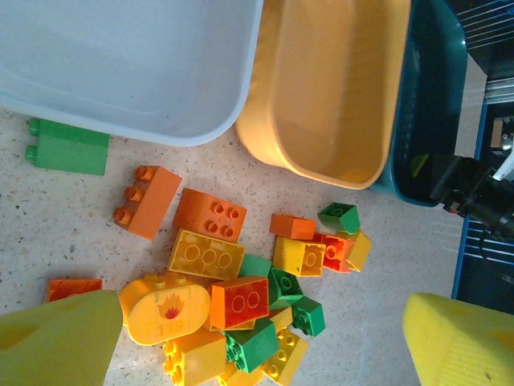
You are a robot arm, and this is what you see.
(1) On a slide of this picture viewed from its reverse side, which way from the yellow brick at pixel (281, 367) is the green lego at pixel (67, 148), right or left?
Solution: right
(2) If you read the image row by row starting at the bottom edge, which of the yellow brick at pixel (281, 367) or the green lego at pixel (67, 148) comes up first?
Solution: the yellow brick
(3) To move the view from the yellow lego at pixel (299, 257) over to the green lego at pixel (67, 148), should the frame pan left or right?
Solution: left
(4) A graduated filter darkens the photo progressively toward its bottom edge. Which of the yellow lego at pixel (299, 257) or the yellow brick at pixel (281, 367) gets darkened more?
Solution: the yellow brick
